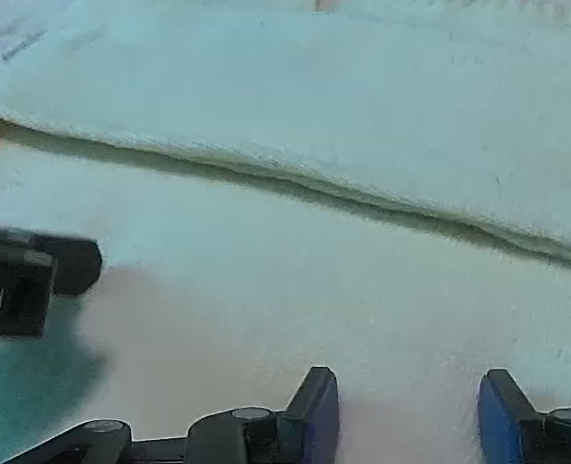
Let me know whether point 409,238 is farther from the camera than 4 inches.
Yes
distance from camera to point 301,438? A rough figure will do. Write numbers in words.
Four inches
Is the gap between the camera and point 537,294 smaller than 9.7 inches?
Yes
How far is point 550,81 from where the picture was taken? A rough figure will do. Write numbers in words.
Nine inches
